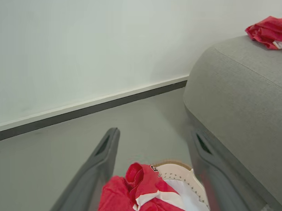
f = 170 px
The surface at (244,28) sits eighty-five centimetres from the camera.
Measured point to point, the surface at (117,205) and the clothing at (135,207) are four centimetres apart.
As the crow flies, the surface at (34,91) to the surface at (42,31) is twenty centimetres.
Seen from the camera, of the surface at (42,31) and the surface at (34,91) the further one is the surface at (34,91).
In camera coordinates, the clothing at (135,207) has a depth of thirty-three centimetres.
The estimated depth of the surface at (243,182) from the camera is forty-eight centimetres.
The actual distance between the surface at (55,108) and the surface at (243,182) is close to seventy-one centimetres.
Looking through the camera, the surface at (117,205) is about thirty-one centimetres away.
